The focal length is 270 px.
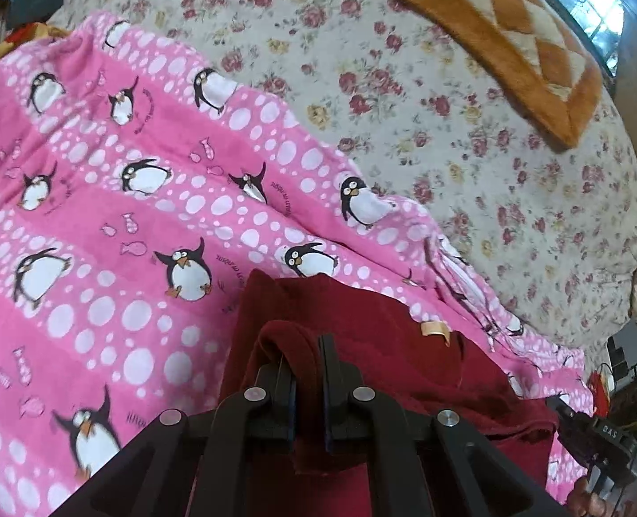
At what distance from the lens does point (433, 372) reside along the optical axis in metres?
0.237

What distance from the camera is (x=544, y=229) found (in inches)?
13.04

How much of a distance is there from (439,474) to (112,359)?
17.0cm

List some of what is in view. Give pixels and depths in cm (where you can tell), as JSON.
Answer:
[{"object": "flowery sheet", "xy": [465, 159], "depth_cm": 28.7}, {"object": "dark red cloth", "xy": [399, 372]}, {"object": "pink blanket", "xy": [102, 238], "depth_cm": 15.8}, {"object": "small tan tag", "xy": [435, 330], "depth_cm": 27.3}]

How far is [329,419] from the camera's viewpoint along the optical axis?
69 mm

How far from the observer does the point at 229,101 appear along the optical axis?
0.225m

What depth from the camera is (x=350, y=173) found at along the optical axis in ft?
0.795

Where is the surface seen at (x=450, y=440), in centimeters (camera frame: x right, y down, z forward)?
(3.6, 4.8, 5.4)

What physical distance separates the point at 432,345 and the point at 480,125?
27.5cm

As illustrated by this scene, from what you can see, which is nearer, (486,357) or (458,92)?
(458,92)

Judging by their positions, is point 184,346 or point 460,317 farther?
point 460,317

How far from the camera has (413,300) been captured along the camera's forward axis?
0.957 ft

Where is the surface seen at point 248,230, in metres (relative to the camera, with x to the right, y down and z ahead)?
(-0.065, -0.026, 0.248)

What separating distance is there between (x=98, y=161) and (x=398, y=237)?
0.325 m

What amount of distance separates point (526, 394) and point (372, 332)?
365mm

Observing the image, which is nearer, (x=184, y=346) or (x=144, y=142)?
(x=184, y=346)

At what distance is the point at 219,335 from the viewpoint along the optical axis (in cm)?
17.0

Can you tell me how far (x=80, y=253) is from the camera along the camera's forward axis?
141 millimetres
